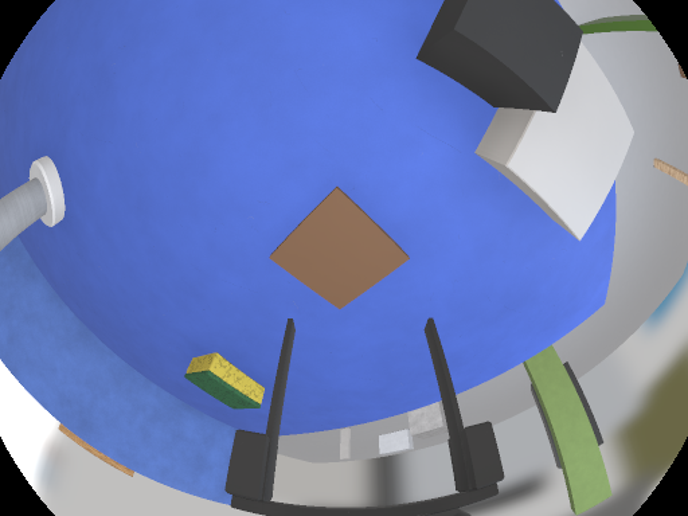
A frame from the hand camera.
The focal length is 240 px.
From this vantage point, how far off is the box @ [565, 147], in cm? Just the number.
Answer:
8.4
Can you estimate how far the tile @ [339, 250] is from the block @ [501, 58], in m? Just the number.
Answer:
0.144
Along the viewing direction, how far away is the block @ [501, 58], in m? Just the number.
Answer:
0.054
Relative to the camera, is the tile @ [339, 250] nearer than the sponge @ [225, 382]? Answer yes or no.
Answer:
yes
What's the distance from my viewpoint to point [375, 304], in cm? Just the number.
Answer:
19.7
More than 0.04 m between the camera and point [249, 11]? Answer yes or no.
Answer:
yes
